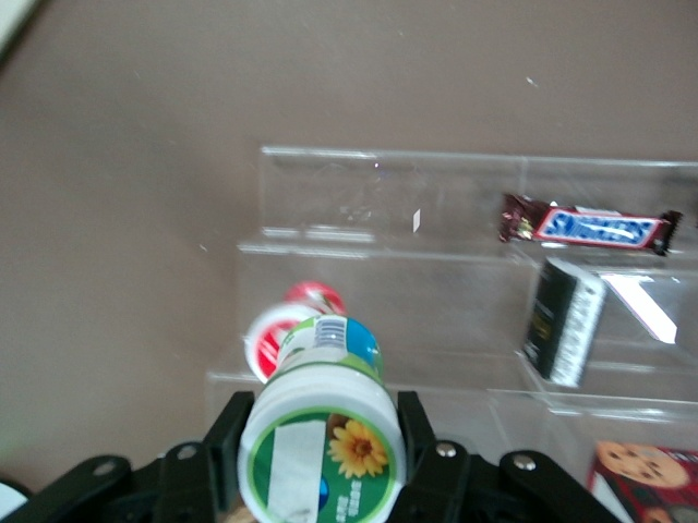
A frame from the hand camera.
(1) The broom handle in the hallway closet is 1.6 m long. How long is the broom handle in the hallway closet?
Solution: The broom handle is 1.6 m long.
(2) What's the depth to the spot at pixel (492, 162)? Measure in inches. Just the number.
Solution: 15
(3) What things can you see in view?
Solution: Two round containers, a candy bar, a small dark box, a cookie package, a clear tiered rack
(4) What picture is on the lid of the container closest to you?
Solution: It has a yellow flower on a green background.
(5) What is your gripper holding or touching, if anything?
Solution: A white container with a green label
